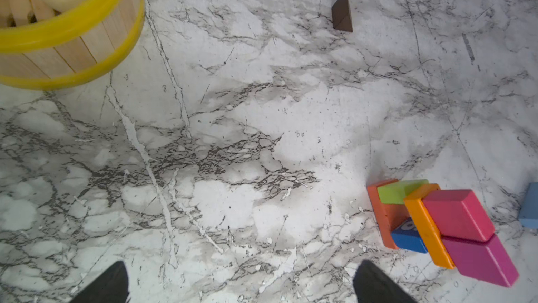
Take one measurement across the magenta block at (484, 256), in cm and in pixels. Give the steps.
True size ≈ 3.5 cm
Edge pixels: (459, 271), (503, 246)
Size in the image = sqrt((503 - 459)^2 + (271 - 246)^2) = 51 px
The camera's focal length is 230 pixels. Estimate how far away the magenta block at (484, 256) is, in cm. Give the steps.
Depth = focal length * true size / size in the image = 230 * 3.5 / 51 = 15.8 cm
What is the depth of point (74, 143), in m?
0.192
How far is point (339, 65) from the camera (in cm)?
27.2
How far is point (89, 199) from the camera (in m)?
0.186
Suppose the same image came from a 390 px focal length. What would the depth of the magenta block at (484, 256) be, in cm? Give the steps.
Depth = focal length * true size / size in the image = 390 * 3.5 / 51 = 26.8 cm
